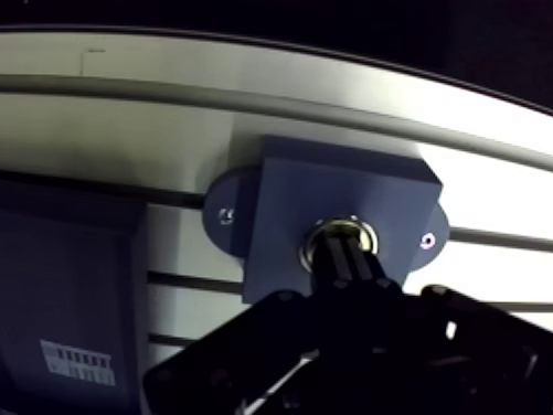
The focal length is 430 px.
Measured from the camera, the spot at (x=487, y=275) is 225 millimetres away.
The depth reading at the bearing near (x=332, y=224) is 172 millimetres.
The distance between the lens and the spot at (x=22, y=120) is 169 millimetres.
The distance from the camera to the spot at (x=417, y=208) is 171 millimetres.
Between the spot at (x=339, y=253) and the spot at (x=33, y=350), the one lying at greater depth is the spot at (x=33, y=350).
